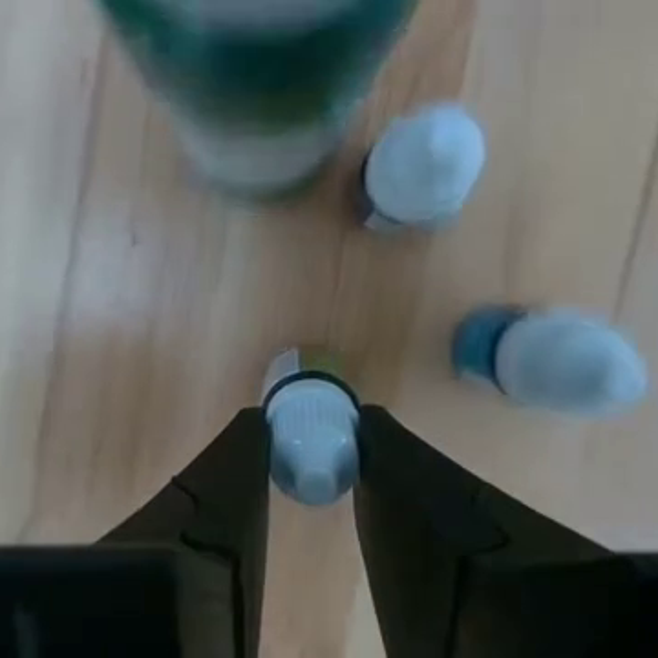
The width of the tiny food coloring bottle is 1.4cm.
